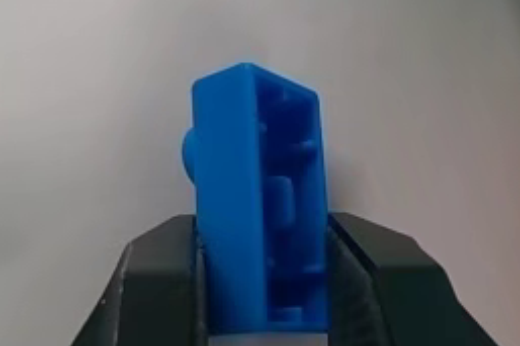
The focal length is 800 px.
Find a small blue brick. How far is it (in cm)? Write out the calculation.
Pixel: (262, 197)
Endpoints: (247, 63), (265, 329)
Apparent span = √((265 - 247)² + (329 - 63)²) = 267 px
Actual span ≈ 3.1 cm
Depth = focal length × actual span / apparent span = 800 × 3.1 / 267 = 9.3 cm
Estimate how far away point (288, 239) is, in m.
0.097
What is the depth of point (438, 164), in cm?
11.5
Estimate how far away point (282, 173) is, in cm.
10.1
